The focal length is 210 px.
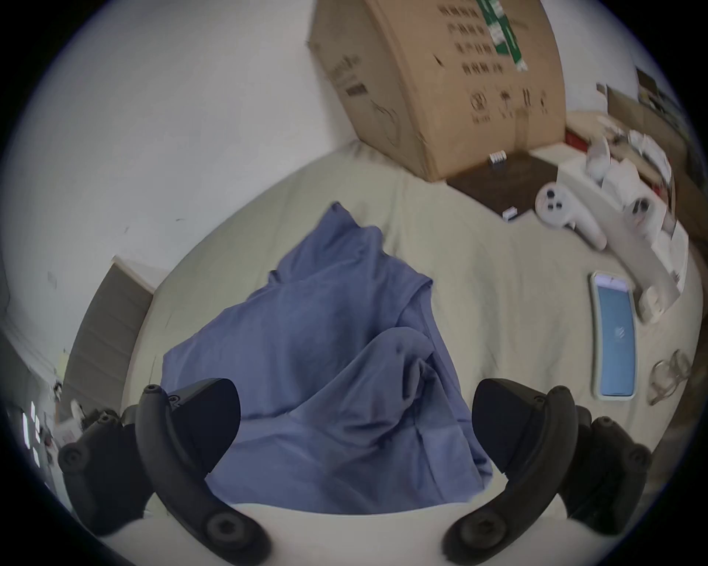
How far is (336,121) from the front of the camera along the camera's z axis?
0.704 metres

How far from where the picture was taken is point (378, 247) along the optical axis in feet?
0.960

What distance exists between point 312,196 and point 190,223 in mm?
762

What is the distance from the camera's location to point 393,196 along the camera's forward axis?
38.6 cm

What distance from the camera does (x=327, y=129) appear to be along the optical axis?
0.720 meters

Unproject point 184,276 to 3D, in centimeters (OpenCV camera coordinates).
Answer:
(-70.6, -2.7, 68.9)

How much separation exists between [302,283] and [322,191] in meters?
0.331

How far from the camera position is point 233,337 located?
326mm

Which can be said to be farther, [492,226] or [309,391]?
[492,226]

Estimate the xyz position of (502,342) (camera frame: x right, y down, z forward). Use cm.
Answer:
(15.1, 6.1, 17.4)

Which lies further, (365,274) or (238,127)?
(238,127)

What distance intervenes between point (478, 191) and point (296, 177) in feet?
2.170

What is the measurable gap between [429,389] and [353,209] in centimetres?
35.5

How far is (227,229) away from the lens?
729 mm

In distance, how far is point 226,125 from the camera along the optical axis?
1.898 ft

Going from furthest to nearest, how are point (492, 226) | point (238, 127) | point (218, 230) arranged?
point (218, 230) → point (238, 127) → point (492, 226)

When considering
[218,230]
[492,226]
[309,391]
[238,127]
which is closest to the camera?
[309,391]

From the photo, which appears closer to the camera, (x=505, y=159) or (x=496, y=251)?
(x=496, y=251)

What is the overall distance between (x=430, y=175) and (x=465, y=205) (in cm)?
11.5

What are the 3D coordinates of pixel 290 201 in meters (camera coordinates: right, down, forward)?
(-0.192, -0.247, 0.584)

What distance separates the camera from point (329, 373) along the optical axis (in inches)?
8.76

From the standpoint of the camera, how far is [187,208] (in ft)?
2.489

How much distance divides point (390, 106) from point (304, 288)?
1.315 feet
